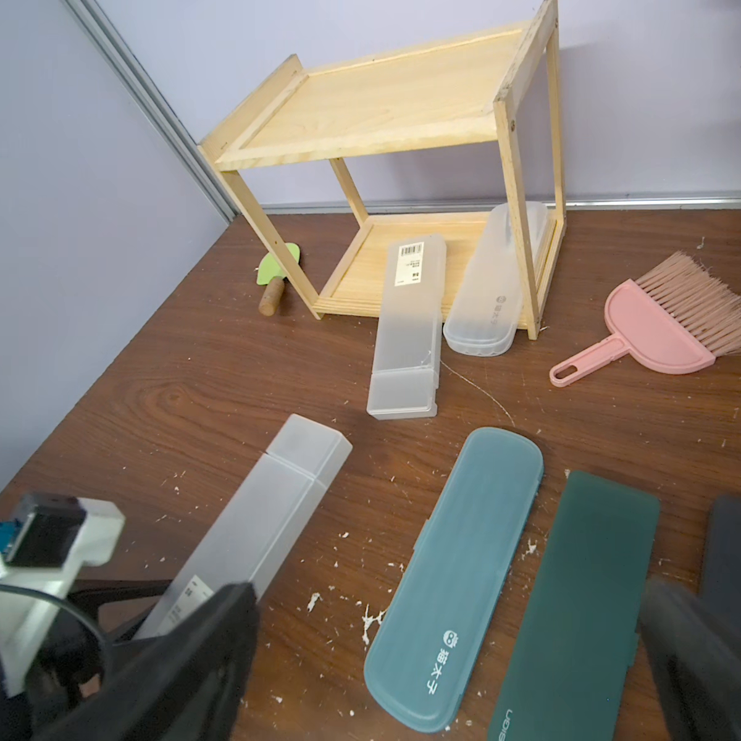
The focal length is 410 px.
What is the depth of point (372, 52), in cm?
52.2
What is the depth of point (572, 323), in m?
0.463
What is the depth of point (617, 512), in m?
0.320
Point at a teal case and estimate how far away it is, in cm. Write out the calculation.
Pixel: (420, 662)
Endpoints: (410, 561), (498, 594)
Apparent size = sqrt((498 - 410)^2 + (594 - 561)^2) = 94 px
Physical size: about 7.5 cm
Distance = focal length * physical size / apparent size = 410 * 7.5 / 94 = 32.7 cm
